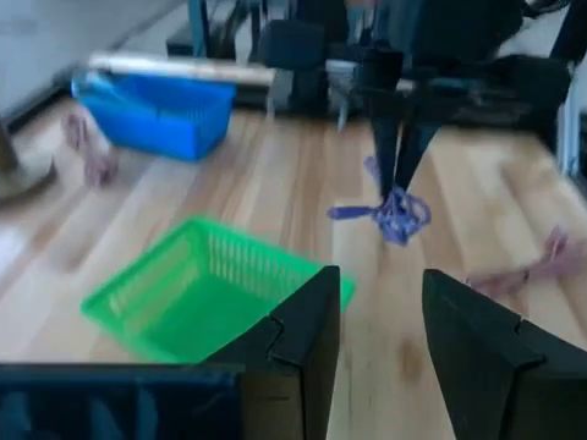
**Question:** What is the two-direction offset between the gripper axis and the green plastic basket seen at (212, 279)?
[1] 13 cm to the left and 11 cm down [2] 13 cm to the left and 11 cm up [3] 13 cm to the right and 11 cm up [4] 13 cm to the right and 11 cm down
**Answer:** [1]

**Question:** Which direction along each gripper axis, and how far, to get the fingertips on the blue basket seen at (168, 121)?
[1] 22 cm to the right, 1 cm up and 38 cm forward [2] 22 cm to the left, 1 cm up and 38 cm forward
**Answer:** [2]

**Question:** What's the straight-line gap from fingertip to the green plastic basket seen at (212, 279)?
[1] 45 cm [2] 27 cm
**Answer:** [2]

